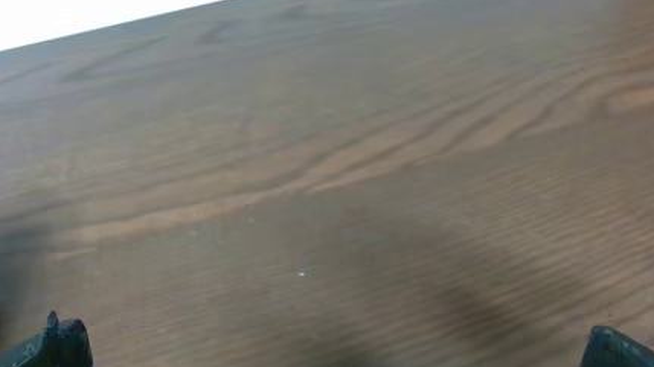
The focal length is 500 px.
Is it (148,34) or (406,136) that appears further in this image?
(148,34)

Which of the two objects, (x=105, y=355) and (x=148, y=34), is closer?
(x=105, y=355)

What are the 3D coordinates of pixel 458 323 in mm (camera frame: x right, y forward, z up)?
(66, 246, -70)

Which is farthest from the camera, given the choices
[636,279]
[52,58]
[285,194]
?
[52,58]

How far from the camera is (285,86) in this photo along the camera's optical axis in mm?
423

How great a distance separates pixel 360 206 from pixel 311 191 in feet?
0.117

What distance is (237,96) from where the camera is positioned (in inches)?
16.59

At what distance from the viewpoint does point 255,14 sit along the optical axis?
53.0 cm

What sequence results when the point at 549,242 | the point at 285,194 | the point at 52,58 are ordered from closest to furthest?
the point at 549,242 → the point at 285,194 → the point at 52,58

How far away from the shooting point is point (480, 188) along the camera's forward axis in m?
0.309

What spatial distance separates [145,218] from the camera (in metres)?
0.330

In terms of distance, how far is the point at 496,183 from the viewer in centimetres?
31.1

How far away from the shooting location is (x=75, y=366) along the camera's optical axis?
0.288ft

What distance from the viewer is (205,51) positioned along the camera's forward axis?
19.18 inches

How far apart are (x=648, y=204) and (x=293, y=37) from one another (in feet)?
1.099

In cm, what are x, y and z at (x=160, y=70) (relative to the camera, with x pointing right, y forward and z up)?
(-15.7, 47.1, 10.7)

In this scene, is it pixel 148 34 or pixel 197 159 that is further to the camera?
pixel 148 34

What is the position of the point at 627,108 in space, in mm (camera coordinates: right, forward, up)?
(213, 345, 53)

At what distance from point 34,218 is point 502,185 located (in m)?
0.317

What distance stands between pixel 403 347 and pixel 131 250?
17.9cm

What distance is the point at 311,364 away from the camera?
242mm

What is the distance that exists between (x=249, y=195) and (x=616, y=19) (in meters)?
0.360

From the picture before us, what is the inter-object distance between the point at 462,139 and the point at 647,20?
0.231 metres
